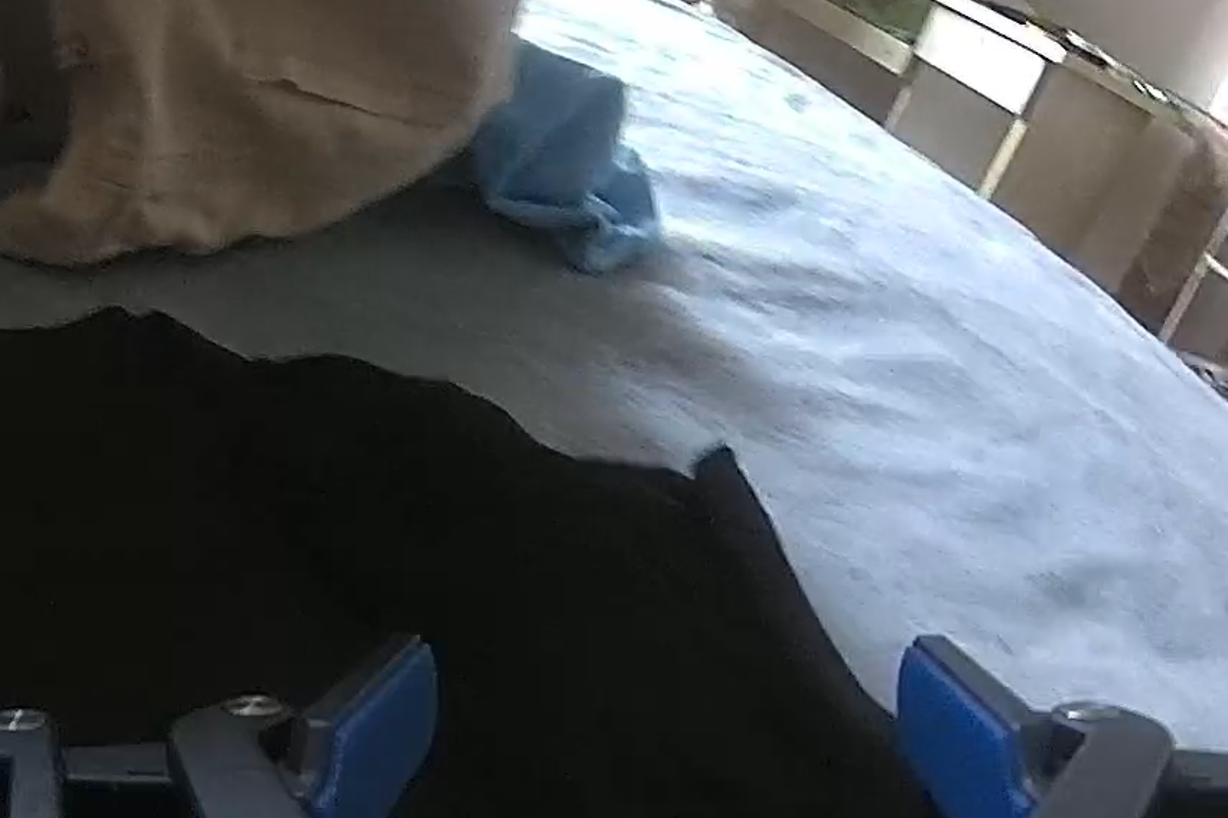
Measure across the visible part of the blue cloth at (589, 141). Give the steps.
True size ≈ 7.3 cm
Edge pixels: (542, 234), (621, 80)
Size in the image = √((621 − 542)² + (234 − 80)²) = 173 px
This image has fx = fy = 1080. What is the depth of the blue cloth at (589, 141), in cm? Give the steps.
Depth = focal length × true size ÷ size in the image = 1080 × 7.3 ÷ 173 = 45.6 cm
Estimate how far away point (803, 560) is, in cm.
31.3
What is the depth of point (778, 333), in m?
0.461
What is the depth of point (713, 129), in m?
0.732
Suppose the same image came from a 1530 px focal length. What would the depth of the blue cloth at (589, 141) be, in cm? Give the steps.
Depth = focal length × true size ÷ size in the image = 1530 × 7.3 ÷ 173 = 64.6 cm
